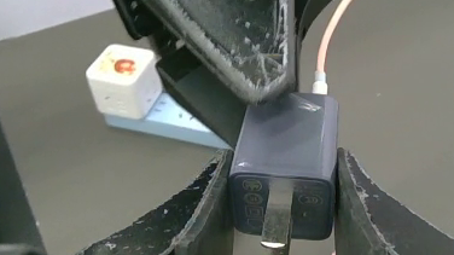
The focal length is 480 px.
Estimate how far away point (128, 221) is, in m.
0.451
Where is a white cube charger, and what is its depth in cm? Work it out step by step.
Position in the image: (124, 83)
Opposite edges: (119, 115), (129, 47)
Span in pixels = sqrt((129 - 119)^2 + (115 - 47)^2) = 69 px
True span: about 7.4 cm
Distance = focal length * true span / span in pixels = 480 * 7.4 / 69 = 51.5 cm
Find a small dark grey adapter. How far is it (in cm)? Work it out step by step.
Position in the image: (283, 171)
Opposite edges: (228, 181), (334, 186)
Span in pixels = sqrt((334 - 228)^2 + (186 - 181)^2) = 106 px
True span: about 2.6 cm
Distance = focal length * true span / span in pixels = 480 * 2.6 / 106 = 11.8 cm
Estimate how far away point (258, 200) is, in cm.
10.2
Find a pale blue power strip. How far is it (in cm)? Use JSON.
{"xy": [168, 120], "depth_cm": 51.5}
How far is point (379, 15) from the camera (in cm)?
74.2
